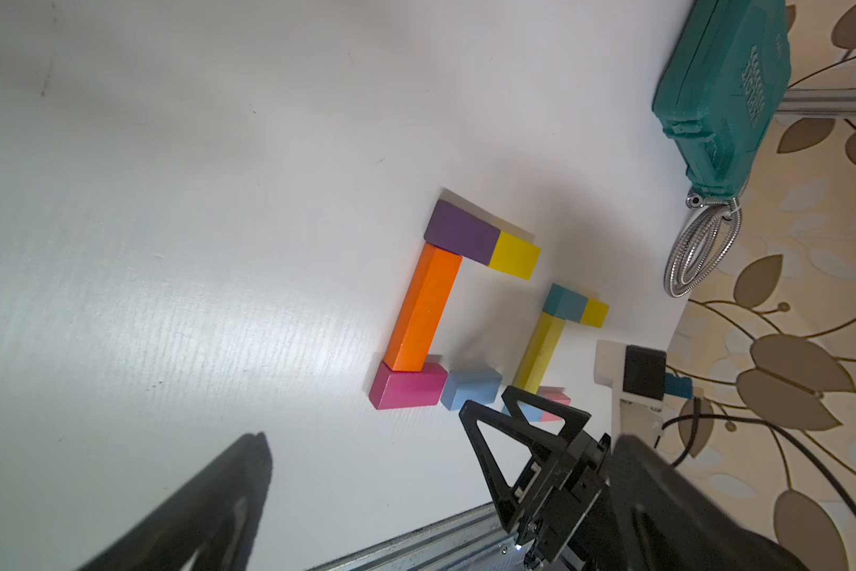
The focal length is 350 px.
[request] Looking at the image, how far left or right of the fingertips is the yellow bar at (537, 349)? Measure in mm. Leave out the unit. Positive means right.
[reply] 102
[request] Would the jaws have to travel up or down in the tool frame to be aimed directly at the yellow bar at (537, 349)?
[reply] down
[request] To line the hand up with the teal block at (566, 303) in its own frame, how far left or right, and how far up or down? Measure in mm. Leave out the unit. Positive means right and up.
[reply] (133, -124)
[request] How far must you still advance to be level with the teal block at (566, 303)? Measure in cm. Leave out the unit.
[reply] 24.9
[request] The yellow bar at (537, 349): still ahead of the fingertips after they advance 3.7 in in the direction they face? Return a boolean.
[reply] True
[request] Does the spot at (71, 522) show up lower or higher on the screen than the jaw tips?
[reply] Lower
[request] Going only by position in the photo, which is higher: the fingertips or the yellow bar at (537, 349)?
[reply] The yellow bar at (537, 349)
